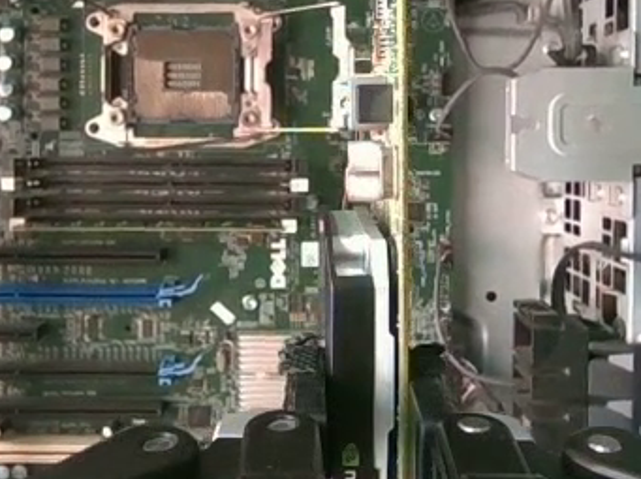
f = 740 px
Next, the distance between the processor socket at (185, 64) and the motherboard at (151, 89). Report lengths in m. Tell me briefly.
Taking depth into account, the processor socket at (185, 64) and the motherboard at (151, 89) are 0.022m apart.
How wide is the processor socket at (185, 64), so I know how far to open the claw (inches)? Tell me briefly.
A gripper closing on the processor socket at (185, 64) needs an opening of about 3.4in.
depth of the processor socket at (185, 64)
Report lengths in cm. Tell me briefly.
The estimated depth of the processor socket at (185, 64) from the camera is 39.2cm.
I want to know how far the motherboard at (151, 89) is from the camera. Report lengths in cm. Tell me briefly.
In this image, the depth of the motherboard at (151, 89) is roughly 39.2cm.
